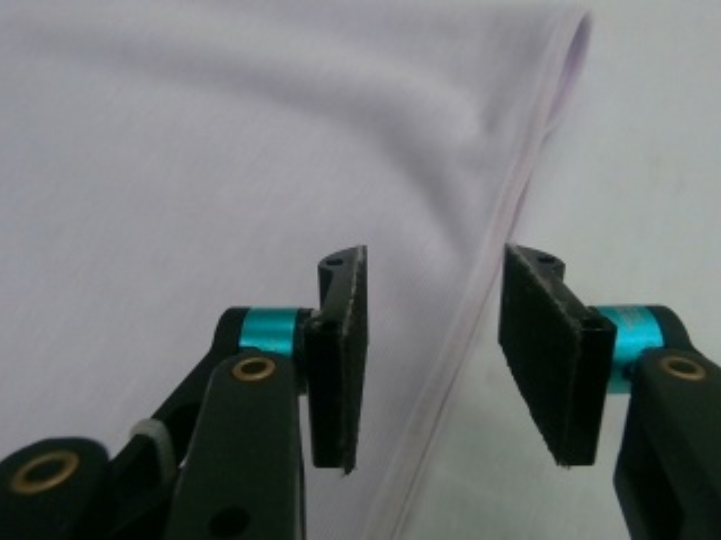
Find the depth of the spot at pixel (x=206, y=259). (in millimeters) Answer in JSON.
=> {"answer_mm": 174}
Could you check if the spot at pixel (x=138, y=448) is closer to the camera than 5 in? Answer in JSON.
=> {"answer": true}
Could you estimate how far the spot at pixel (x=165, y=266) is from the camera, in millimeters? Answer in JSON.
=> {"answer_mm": 175}
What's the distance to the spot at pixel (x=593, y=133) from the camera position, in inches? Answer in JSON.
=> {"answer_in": 7.0}
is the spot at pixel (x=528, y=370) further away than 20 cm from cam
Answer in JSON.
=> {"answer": false}
